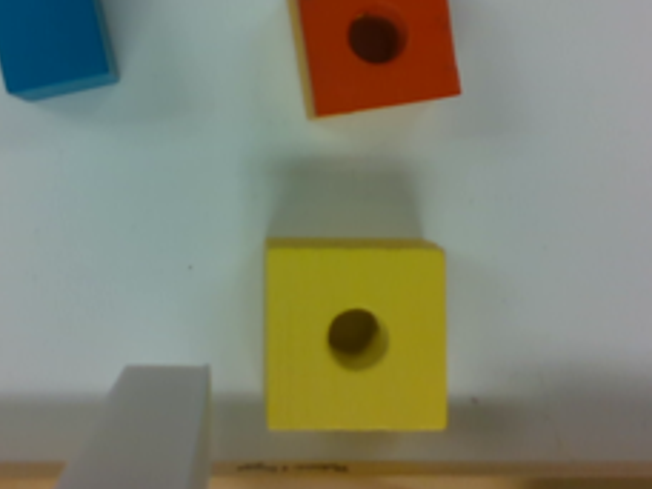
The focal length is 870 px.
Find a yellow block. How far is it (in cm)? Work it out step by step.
Position in the image: (356, 304)
Opposite edges: (356, 241), (356, 427)
Size in the image = 427 − 241 = 186 px
True size ≈ 5.1 cm
Depth = focal length × true size / size in the image = 870 × 5.1 / 186 = 23.9 cm
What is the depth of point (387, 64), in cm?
24.0
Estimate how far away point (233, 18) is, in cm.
26.9
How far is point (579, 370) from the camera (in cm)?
27.3
